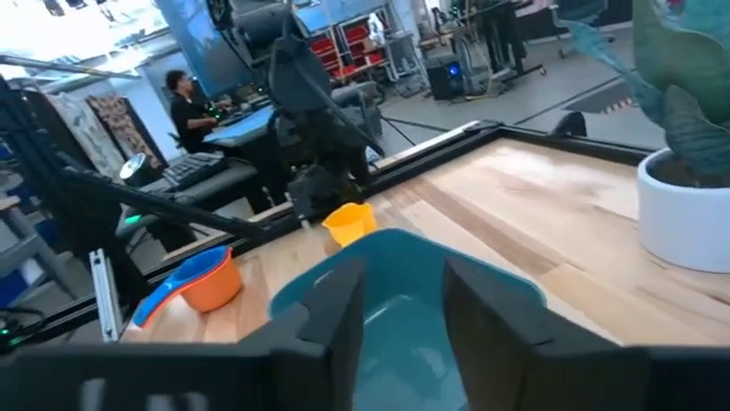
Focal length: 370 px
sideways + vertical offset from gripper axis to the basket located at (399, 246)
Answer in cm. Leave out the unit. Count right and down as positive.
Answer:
(1.8, 10.8)
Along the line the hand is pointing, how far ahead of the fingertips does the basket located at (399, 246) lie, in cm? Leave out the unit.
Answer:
23.6
